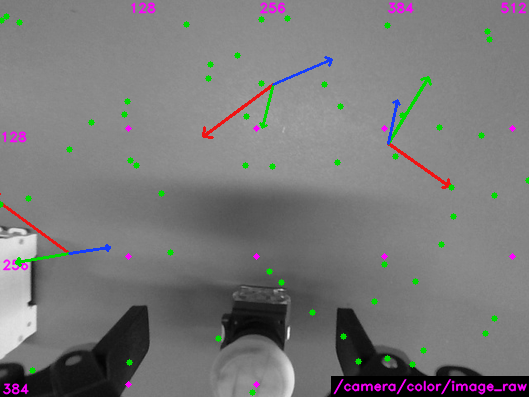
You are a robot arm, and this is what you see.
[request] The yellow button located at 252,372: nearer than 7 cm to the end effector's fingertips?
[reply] yes
